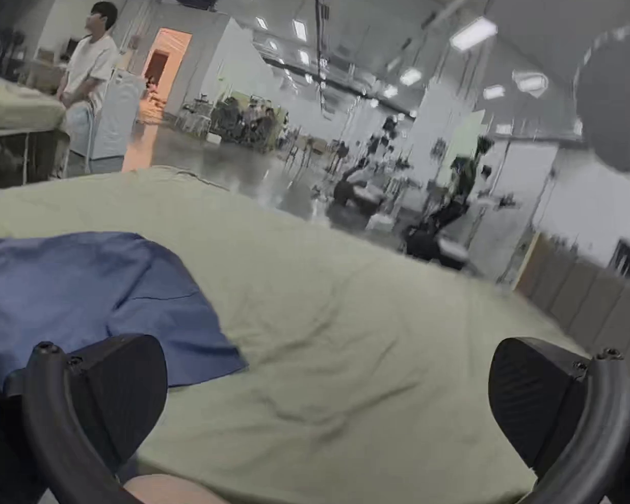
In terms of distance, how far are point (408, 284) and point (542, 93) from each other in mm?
9529

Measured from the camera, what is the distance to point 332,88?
7.405 meters

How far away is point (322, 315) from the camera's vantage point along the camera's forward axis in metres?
0.629

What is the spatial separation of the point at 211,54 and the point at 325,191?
472.7cm

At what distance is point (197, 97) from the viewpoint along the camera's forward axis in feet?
19.681

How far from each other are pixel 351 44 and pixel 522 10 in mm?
4987

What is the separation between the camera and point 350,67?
7.184 metres

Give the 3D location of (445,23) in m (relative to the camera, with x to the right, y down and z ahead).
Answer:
(3.236, -5.525, 5.072)

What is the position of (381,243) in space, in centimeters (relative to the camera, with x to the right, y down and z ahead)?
(76.1, -8.4, 327.8)

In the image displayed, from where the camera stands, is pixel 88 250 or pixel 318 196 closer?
pixel 88 250

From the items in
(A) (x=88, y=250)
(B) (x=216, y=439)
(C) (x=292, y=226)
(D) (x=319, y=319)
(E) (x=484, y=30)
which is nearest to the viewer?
(B) (x=216, y=439)

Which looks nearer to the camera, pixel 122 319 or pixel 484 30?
pixel 122 319

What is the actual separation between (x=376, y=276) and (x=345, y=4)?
346.45 inches

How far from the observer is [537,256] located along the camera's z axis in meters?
1.264

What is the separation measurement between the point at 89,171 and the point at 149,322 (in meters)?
2.267

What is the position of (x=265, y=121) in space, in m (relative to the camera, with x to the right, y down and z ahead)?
(-1.304, -3.298, 6.828)

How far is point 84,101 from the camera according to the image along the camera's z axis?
4.452 feet

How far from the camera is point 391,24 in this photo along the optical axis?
633.4 cm

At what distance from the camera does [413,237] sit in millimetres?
2800

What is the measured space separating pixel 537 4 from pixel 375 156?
4890 mm

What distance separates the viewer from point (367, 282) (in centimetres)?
89.3

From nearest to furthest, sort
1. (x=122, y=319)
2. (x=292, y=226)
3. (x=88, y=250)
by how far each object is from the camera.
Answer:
(x=122, y=319)
(x=88, y=250)
(x=292, y=226)

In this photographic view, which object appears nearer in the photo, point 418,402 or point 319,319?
point 418,402
